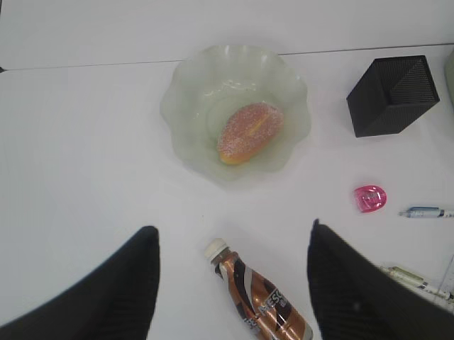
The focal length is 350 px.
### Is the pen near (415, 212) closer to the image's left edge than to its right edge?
no

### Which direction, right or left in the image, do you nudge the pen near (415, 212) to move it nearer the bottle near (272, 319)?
left

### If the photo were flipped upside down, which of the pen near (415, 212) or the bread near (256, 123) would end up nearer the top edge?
the pen

